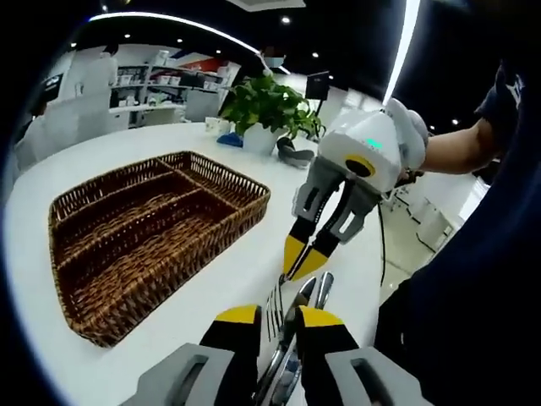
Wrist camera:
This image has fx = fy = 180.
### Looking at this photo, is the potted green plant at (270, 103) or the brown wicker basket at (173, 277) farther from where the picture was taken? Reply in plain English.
Comparing how far the potted green plant at (270, 103) and the brown wicker basket at (173, 277) are from the camera, the farther is the potted green plant.

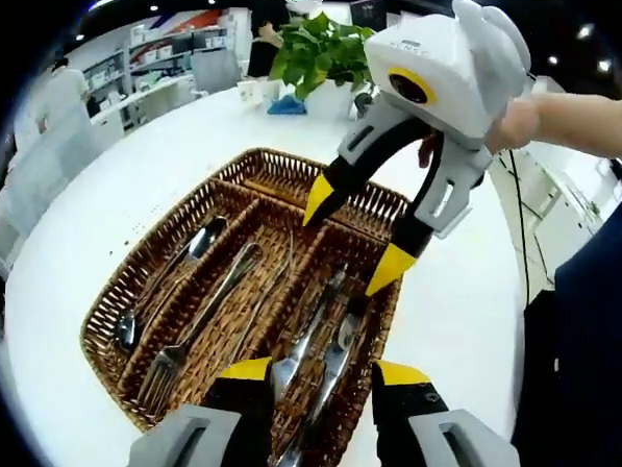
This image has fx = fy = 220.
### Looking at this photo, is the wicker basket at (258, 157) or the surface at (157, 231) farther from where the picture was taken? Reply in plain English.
Comparing how far the wicker basket at (258, 157) and the surface at (157, 231) are from the camera, the farther is the wicker basket at (258, 157).

